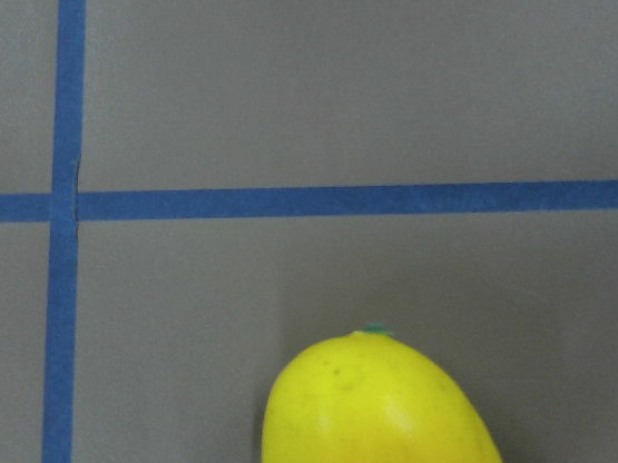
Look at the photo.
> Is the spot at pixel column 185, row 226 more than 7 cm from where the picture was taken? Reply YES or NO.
YES
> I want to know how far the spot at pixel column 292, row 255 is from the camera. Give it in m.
0.173 m
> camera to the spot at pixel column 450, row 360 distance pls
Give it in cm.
16.8 cm
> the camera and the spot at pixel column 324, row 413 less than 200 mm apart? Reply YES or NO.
YES
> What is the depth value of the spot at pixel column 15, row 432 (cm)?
17.3 cm
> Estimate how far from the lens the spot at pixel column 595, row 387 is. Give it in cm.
16.4 cm
